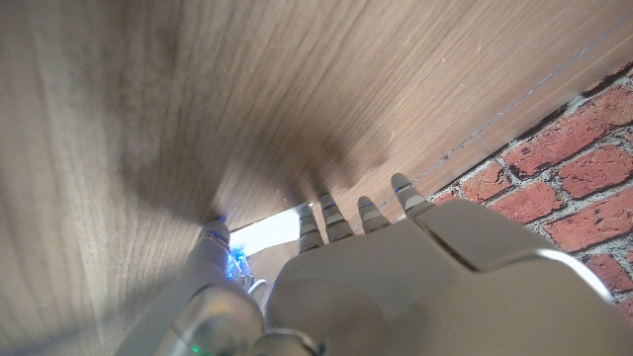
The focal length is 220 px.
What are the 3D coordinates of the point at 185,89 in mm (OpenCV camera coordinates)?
(-43, -29, 75)

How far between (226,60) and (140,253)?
13.2 cm

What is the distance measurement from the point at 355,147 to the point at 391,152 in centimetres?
5.2

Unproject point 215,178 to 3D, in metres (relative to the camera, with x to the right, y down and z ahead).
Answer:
(-0.051, -0.002, 0.116)

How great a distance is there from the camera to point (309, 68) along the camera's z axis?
0.090 metres

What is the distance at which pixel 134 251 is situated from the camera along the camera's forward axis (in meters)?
0.136

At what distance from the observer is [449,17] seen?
0.101 m

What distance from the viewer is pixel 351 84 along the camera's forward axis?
0.107 meters

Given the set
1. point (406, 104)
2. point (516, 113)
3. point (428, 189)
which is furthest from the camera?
point (428, 189)

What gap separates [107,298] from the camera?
16.8 centimetres

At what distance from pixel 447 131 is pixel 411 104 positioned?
0.300 feet

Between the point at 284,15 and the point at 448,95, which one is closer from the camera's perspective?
the point at 284,15

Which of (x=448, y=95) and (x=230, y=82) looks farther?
(x=448, y=95)

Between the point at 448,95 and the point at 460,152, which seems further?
the point at 460,152

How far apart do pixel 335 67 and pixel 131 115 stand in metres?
0.078

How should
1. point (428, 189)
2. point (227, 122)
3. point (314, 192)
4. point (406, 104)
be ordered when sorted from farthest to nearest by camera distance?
point (428, 189)
point (314, 192)
point (406, 104)
point (227, 122)

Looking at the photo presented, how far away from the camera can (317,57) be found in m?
0.087

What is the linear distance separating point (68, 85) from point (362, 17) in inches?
3.70

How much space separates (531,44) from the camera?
15.5 centimetres

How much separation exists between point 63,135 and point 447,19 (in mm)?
155

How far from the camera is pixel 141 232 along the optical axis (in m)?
0.125

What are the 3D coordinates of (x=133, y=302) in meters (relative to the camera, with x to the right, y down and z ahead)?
(-0.159, 0.097, 0.196)

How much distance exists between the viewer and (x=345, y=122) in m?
0.129
